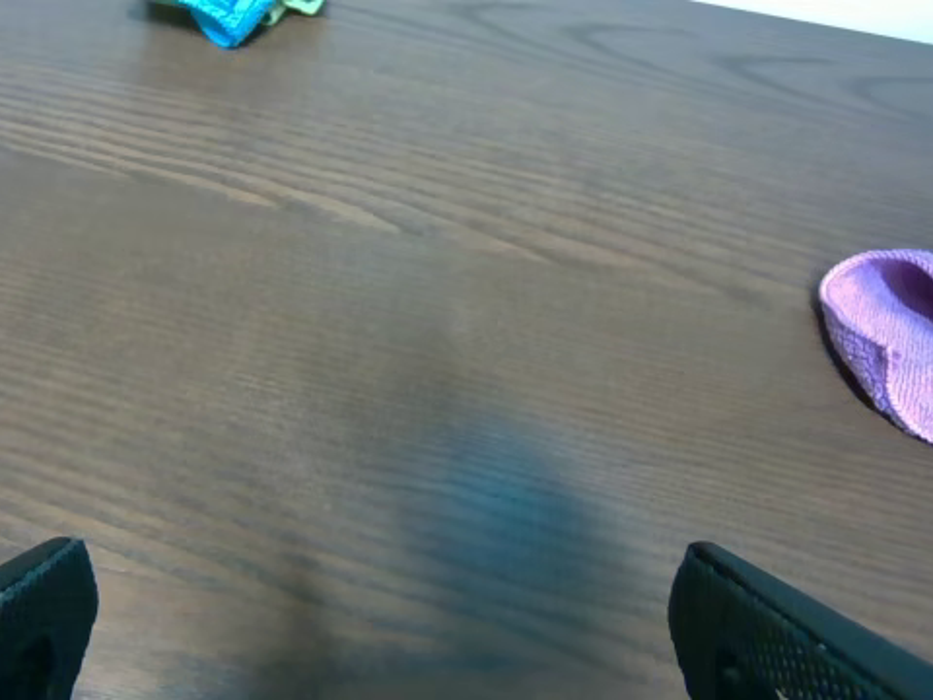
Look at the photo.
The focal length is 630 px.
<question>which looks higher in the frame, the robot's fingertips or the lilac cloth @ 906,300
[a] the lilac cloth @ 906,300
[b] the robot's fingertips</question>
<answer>[a] the lilac cloth @ 906,300</answer>
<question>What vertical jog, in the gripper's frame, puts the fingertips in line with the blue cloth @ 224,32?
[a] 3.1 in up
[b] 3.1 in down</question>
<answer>[a] 3.1 in up</answer>
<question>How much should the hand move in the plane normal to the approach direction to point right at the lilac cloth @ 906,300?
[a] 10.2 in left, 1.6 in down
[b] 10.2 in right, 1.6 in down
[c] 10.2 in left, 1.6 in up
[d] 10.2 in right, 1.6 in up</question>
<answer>[b] 10.2 in right, 1.6 in down</answer>
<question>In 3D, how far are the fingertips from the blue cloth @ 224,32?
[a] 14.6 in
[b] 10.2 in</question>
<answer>[a] 14.6 in</answer>
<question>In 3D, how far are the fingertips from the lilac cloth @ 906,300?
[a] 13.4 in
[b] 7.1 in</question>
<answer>[a] 13.4 in</answer>
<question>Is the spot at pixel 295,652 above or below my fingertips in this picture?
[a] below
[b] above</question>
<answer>[a] below</answer>
